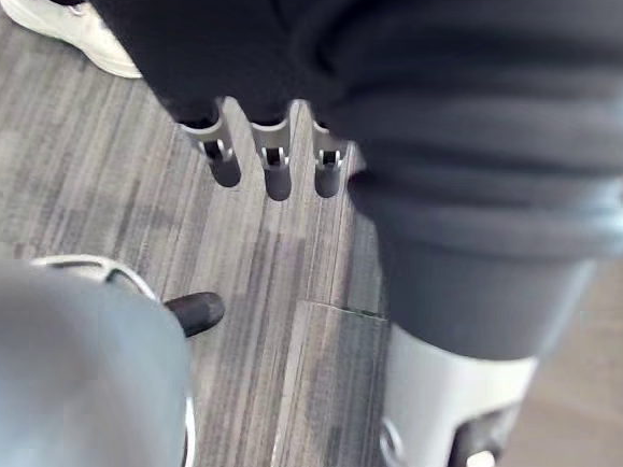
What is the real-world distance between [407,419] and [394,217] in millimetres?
41

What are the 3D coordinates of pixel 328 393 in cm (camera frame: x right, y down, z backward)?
(3.2, 29.2, -59.2)

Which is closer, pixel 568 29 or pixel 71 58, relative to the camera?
pixel 568 29

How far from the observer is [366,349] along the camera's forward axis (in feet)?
2.07

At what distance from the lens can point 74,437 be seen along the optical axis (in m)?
0.14

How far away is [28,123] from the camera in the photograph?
53.6 cm

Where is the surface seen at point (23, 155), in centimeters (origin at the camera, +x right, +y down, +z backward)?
(-46.2, -12.5, -52.4)

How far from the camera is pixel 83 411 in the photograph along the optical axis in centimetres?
14.2

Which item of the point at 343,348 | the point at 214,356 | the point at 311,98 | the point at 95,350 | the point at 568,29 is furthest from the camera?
the point at 343,348

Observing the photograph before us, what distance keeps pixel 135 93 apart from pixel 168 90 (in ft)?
2.04

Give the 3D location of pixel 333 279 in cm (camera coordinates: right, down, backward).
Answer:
(4.3, 9.1, -64.2)

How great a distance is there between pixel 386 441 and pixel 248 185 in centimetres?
58.8

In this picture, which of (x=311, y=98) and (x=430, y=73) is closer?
(x=430, y=73)

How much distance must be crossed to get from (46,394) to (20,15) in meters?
0.73

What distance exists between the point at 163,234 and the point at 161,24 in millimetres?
548

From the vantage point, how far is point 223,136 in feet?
0.47

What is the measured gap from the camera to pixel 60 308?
150 mm

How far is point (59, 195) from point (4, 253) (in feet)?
0.37

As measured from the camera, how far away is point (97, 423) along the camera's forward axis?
146mm

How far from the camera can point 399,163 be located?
0.05 metres

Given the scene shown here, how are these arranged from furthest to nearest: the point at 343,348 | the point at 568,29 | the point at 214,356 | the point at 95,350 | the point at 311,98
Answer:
the point at 343,348 → the point at 214,356 → the point at 95,350 → the point at 311,98 → the point at 568,29

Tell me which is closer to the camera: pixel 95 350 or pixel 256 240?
pixel 95 350

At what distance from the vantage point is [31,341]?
5.42 inches
